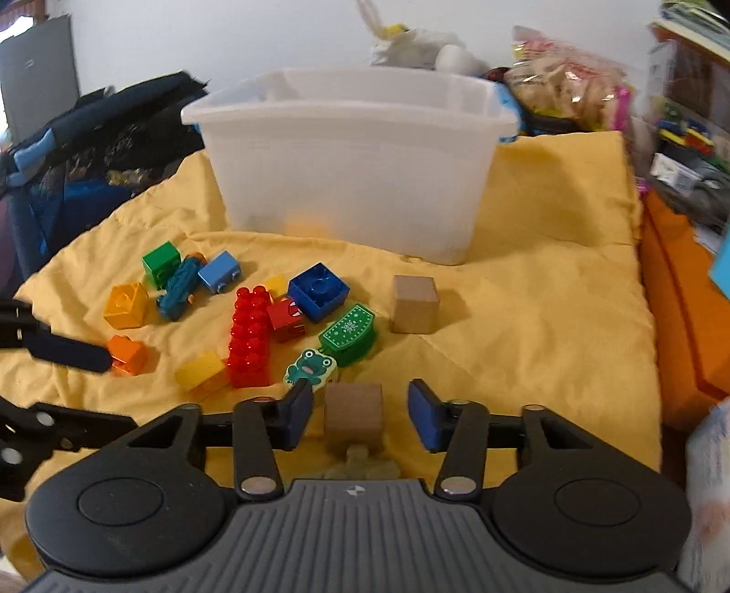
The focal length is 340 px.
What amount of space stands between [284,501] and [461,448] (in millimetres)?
40

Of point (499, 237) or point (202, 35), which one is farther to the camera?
point (202, 35)

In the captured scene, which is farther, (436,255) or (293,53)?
(293,53)

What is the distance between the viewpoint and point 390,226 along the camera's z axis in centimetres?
26.3

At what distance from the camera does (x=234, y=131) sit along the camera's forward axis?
0.22 meters

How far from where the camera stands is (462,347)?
0.687 feet

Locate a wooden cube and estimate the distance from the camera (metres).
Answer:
(414, 304), 0.208 metres

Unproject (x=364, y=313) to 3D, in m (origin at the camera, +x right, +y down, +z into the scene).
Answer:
(0.002, 0.003, 0.205)

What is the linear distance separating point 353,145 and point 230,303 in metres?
0.14

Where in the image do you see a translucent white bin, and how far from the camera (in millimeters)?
(351, 159), 224 millimeters

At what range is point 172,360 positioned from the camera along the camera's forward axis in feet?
0.67

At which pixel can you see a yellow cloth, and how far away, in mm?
(547, 319), 219 mm

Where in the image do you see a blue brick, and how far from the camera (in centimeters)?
(319, 289), 22.9 centimeters

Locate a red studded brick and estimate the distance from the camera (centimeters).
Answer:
[248, 337], 19.9 centimeters

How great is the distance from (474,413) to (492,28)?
0.73m

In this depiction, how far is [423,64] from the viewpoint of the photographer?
0.52 m

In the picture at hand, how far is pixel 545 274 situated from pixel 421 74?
0.760ft

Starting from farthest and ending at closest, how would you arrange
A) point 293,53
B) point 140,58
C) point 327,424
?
point 140,58 → point 293,53 → point 327,424

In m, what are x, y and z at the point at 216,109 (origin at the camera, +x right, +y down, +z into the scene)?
(-0.108, -0.147, 0.205)

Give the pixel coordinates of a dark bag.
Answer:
(91, 151)

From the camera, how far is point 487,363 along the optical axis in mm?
200

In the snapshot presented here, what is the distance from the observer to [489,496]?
53 millimetres

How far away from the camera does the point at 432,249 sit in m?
0.27
